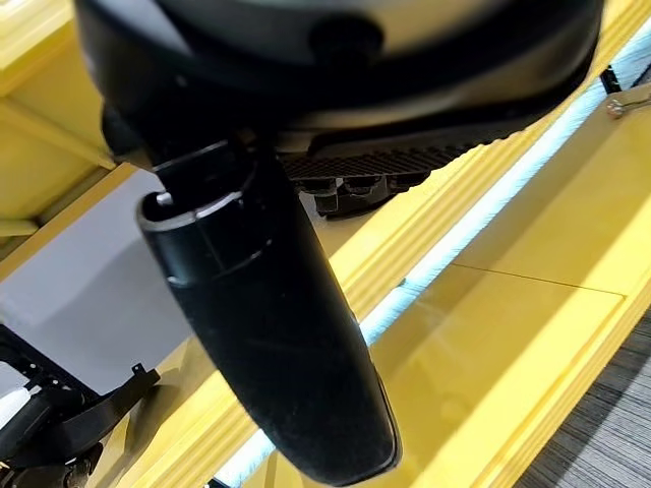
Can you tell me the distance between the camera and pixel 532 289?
1.820ft

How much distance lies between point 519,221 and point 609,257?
0.794ft

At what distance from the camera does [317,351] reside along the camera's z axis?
6.4 cm

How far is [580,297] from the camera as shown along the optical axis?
0.479 m

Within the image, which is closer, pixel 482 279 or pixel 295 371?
pixel 295 371

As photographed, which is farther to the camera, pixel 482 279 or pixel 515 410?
pixel 482 279

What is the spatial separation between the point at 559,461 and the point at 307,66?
0.740 m

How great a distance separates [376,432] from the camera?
7.4cm

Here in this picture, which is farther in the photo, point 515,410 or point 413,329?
point 413,329

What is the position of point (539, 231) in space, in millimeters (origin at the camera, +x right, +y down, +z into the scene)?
(461, -43, 654)

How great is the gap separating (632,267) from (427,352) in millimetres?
347

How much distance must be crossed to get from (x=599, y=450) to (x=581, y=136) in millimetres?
738

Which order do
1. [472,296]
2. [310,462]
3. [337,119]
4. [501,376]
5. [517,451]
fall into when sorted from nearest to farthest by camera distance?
[337,119] → [310,462] → [517,451] → [501,376] → [472,296]

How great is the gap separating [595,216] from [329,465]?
0.736 metres

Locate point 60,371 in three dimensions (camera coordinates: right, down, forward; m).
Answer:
(-0.558, 0.256, 0.651)

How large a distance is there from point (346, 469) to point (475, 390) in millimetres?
499

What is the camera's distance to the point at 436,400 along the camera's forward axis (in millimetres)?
516

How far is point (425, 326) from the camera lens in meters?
0.670

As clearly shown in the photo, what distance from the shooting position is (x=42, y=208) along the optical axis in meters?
0.593

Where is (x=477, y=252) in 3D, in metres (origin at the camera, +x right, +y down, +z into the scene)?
(0.375, 0.002, 0.745)

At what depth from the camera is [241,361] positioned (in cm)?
6.2

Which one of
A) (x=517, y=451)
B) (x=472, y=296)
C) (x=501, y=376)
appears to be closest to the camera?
(x=517, y=451)

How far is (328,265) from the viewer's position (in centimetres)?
6.9
